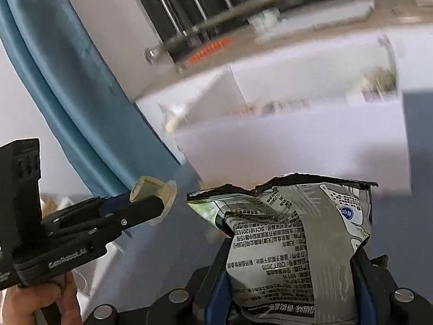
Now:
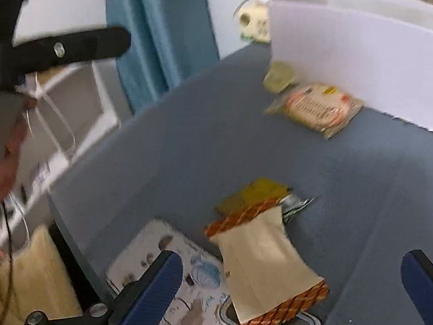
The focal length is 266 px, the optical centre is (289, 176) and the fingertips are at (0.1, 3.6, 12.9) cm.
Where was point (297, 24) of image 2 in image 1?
[204, 145]
